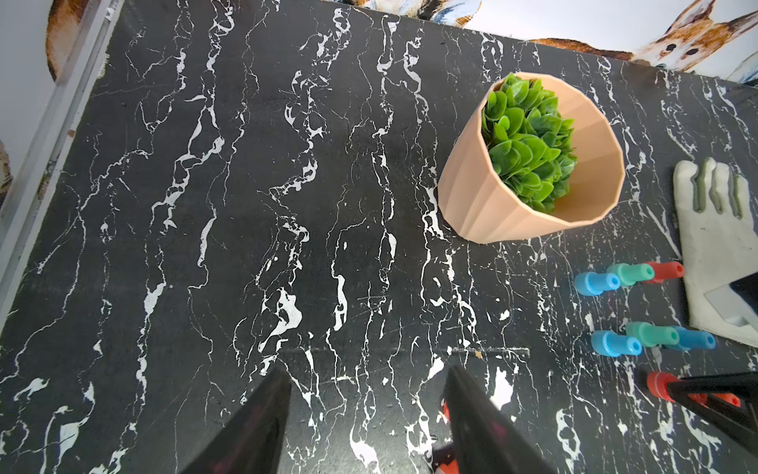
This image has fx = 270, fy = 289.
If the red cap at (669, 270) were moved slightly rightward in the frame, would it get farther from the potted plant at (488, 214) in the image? yes
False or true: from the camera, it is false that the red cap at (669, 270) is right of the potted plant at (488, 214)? false
